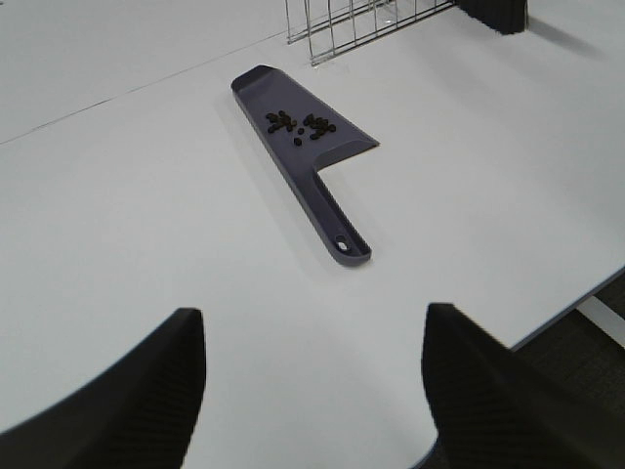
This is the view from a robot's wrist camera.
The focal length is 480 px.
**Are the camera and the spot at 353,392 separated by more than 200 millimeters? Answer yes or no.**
yes

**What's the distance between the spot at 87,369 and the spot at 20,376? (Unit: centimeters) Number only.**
5.8

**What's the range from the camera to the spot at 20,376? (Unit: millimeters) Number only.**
400

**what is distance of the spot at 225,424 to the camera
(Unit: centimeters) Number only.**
35.4

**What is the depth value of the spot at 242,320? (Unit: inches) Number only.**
16.0

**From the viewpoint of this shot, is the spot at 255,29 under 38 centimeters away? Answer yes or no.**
no

